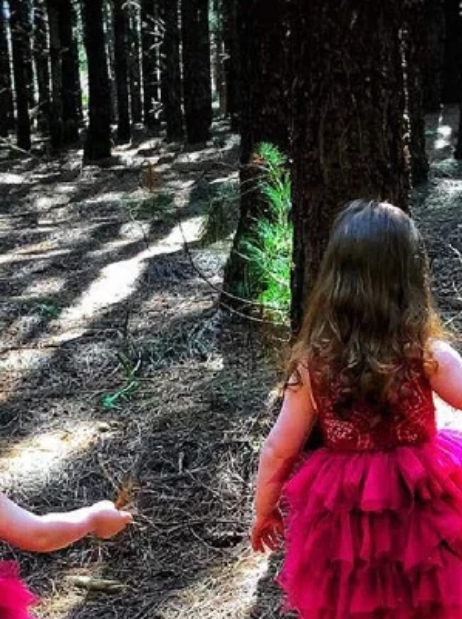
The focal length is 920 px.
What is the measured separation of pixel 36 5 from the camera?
80.5ft

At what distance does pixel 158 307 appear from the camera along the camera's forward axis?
22.3ft

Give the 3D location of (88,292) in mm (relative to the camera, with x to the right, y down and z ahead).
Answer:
(-1195, -139, 7689)

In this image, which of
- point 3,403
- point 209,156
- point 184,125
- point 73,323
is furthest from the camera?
point 184,125

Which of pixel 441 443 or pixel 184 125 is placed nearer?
pixel 441 443

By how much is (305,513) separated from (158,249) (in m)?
7.08

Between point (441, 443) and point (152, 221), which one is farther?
point (152, 221)

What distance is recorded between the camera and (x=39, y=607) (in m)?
3.46

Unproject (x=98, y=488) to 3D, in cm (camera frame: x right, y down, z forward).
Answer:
(-62, 83, 420)

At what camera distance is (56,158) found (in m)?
20.8

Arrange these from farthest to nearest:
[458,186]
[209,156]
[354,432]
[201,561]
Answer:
[209,156] > [458,186] > [201,561] > [354,432]

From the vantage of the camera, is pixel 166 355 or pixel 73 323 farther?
pixel 73 323

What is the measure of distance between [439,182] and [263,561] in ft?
27.6

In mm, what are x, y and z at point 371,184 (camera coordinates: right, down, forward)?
(557, -493, 3714)

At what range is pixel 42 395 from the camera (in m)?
5.36

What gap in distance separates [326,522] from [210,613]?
3.70 feet

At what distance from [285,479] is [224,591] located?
106 cm

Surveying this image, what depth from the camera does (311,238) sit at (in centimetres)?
387

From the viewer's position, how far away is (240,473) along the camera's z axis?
13.8 ft

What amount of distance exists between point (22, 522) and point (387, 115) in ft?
7.38

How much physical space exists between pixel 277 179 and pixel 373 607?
3.42 meters

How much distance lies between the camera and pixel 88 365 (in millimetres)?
5760

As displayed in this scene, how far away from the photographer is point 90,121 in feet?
59.4
